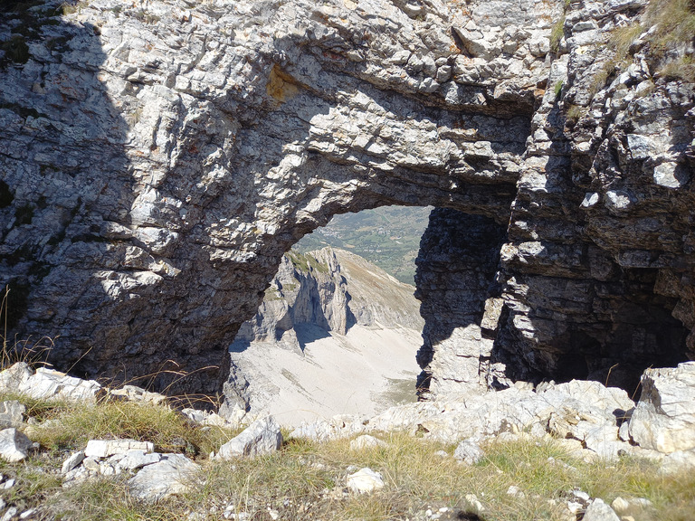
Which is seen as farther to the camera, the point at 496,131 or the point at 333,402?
the point at 333,402

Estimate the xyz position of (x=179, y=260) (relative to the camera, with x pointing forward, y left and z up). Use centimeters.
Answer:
(1412, 572, -2)

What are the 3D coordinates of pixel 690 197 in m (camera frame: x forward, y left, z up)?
(8.87, -7.35, 1.35)

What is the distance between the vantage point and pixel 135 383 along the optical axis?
14055 millimetres

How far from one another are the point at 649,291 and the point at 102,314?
1659 cm

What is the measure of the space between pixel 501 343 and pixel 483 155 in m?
8.57

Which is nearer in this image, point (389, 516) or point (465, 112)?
point (389, 516)

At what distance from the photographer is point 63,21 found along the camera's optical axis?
11742mm

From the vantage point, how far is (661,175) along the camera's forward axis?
889 cm

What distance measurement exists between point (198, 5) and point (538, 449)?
14.2 metres

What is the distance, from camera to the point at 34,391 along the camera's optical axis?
20.6 ft

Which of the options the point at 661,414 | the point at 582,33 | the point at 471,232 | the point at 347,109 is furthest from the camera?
the point at 471,232

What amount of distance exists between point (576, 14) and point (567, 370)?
11865 mm

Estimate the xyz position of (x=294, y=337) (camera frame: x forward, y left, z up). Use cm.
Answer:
(7862, 1004, -1468)

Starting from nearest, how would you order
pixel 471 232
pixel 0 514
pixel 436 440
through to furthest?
pixel 0 514 → pixel 436 440 → pixel 471 232

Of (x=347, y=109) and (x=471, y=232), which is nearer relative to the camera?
(x=347, y=109)

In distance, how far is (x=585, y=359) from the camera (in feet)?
50.4

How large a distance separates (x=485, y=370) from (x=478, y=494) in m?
17.1

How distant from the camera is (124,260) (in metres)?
12.5

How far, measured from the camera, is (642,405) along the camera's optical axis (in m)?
6.70

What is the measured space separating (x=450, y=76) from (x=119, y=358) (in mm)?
14459

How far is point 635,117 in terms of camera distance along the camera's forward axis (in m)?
9.13

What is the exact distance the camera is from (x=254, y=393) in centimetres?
5781
